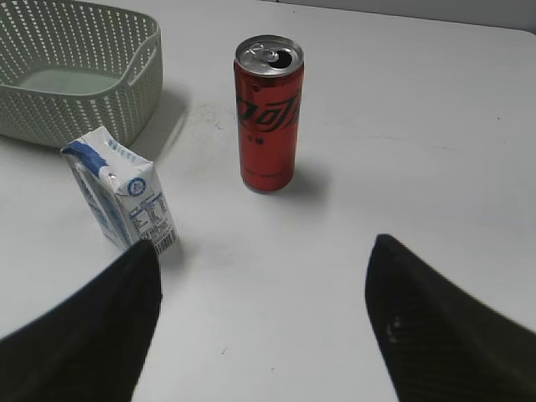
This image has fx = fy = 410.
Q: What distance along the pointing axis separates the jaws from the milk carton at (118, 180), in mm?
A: 163 millimeters
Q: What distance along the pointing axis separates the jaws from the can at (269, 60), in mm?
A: 226 millimeters
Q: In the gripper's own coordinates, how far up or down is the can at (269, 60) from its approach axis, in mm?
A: Up: 30 millimeters
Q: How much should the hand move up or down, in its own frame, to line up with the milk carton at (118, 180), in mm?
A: Down: 41 millimeters
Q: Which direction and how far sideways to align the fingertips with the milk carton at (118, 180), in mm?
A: Left: 98 millimeters
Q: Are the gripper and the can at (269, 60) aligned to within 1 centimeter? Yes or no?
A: No
